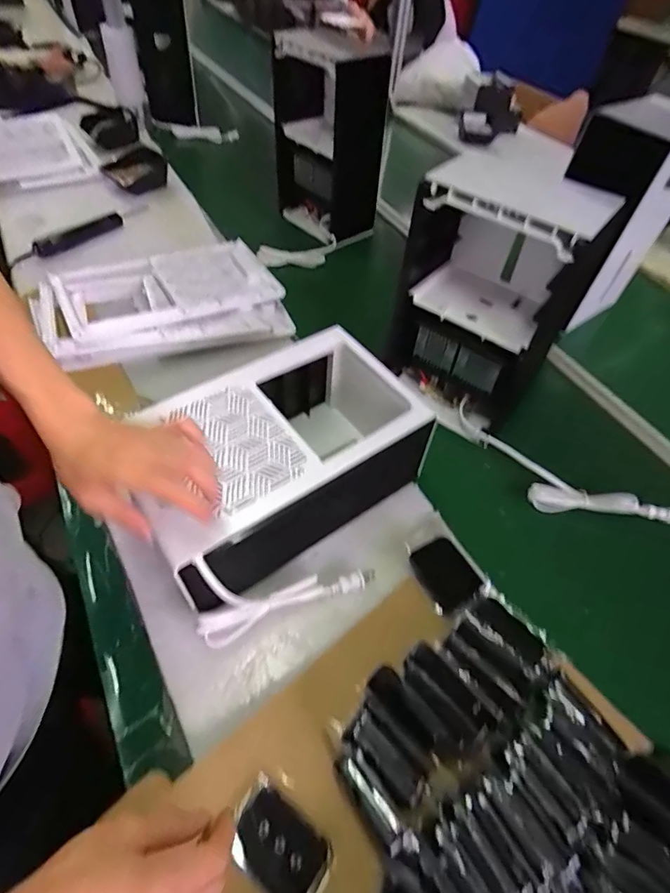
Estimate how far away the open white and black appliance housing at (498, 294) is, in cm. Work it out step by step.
Endpoints: (540, 134), (398, 372)
Real size ≈ 40.7 cm
Size in pixels = √((540 - 398)² + (372 - 134)²) = 277 px
Focal length ≈ 470 px
Depth = focal length × real size / size in pixels = 470 × 40.7 / 277 = 69.1 cm
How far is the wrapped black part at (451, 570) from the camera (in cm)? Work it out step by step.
Endpoints: (422, 544), (467, 604)
Real size ≈ 9.0 cm
Size in pixels = √((467 - 422)² + (604 - 544)²) = 75 px
Depth = focal length × real size / size in pixels = 470 × 9.0 / 75 = 56.4 cm
